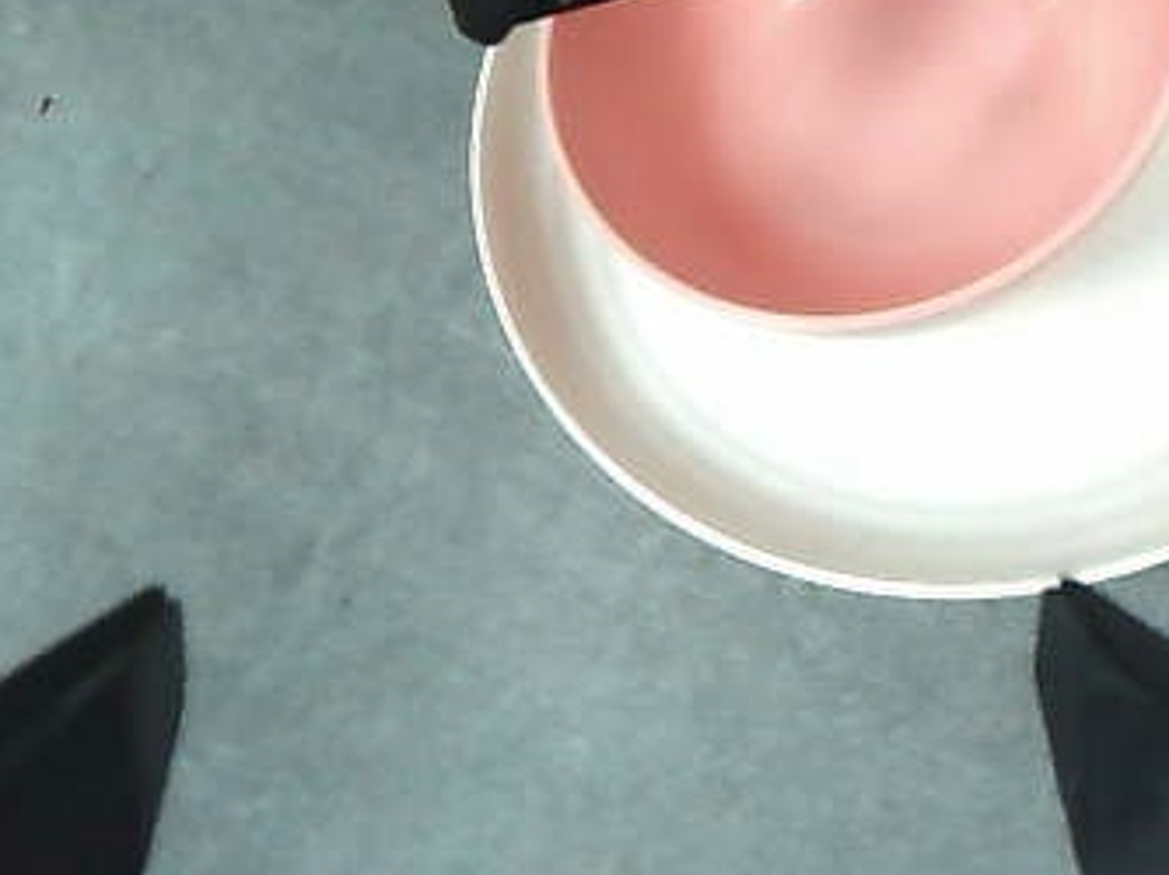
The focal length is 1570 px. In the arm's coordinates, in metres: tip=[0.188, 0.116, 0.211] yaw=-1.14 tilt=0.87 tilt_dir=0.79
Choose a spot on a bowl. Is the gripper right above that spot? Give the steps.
Bowl: at (866, 138)
Spot straight below the gripper: (1009, 836)
Error right in the picture ≈ -0.015 m
Error up in the picture ≈ 0.140 m
Picture right, in the arm's axes = (cos(yaw), sin(yaw)) = (cos(-1.14), sin(-1.14)) = (0.418, -0.909)
Picture up, in the arm's axes = (-sin(yaw), cos(yaw)) = (0.909, 0.418)
Move = error right × picture right + error up × picture up = -0.015 × (0.418, -0.909) + 0.140 × (0.909, 0.418) = (0.121, 0.072) m
New position = tip + move = (0.188, 0.116) + (0.121, 0.072) = (0.309, 0.188) m
Length of the move = √(0.121² + 0.072²) = 0.141 m
Lined up (within 0.02 m)? 0.141 ≥ 0.02, so no
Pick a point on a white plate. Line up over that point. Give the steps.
White plate: at (1090, 421)
Spot straight below the gripper: (1009, 836)
Error right in the picture ≈ 0.024 m
Error up in the picture ≈ 0.073 m
Picture right, in the arm's axes = (cos(yaw), sin(yaw)) = (cos(-1.14), sin(-1.14)) = (0.418, -0.909)
Picture up, in the arm's axes = (-sin(yaw), cos(yaw)) = (0.909, 0.418)
Move = error right × picture right + error up × picture up = 0.024 × (0.418, -0.909) + 0.073 × (0.909, 0.418) = (0.076, 0.009) m
New position = tip + move = (0.188, 0.116) + (0.076, 0.009) = (0.264, 0.125) m
Length of the move = √(0.076² + 0.009²) = 0.077 m
Lined up to begin with (within 0.02 m)? 0.077 ≥ 0.02, so no
